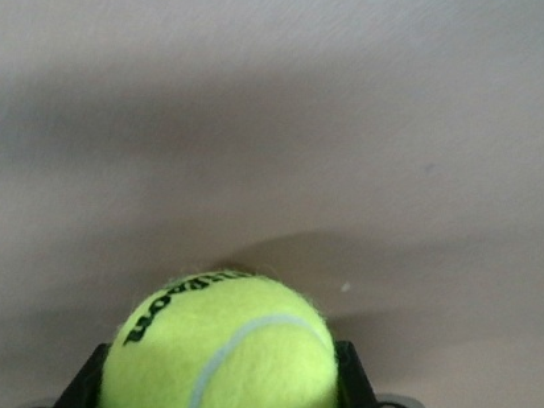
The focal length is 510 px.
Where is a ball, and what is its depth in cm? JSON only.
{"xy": [219, 402], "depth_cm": 11.9}
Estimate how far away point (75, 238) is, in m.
0.158
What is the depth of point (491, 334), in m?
0.170
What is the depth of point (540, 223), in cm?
15.8
